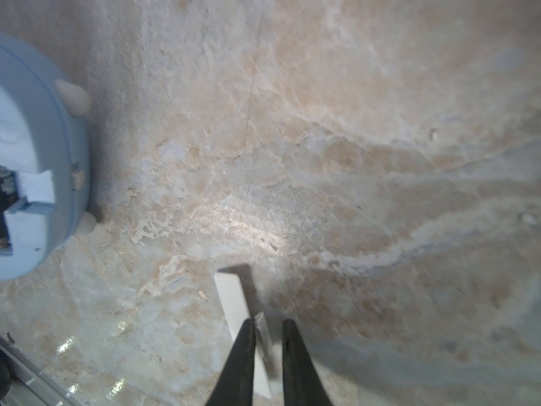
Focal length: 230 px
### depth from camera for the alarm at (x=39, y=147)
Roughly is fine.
81 millimetres.

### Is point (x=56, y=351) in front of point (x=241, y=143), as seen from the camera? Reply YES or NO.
NO.

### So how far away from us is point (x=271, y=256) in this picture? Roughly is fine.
94 millimetres.

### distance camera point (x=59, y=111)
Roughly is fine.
89 millimetres.

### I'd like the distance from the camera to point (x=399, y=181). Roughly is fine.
72 millimetres.

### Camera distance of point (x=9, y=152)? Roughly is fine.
78 millimetres.

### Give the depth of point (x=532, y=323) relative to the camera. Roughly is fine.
68 millimetres.

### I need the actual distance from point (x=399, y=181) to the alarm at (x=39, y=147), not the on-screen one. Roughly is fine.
124 millimetres.

